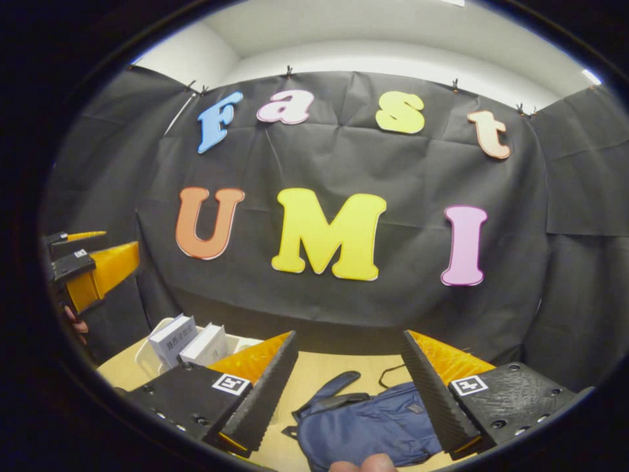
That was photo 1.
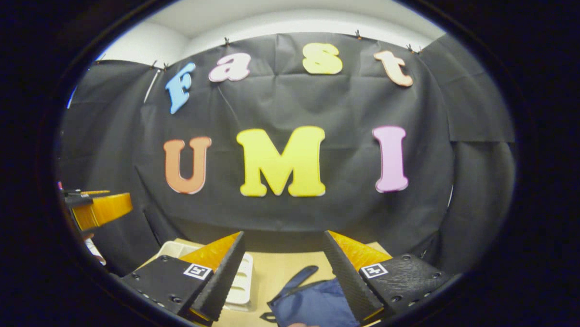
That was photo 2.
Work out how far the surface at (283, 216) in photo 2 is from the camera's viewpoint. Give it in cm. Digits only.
66.1

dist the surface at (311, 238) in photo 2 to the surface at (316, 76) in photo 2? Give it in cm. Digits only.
80.5

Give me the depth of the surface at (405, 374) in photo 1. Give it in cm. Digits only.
52.1

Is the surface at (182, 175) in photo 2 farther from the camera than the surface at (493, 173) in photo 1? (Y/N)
Y

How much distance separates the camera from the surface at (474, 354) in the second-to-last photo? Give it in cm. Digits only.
53.7

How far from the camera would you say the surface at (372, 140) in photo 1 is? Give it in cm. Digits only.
66.0

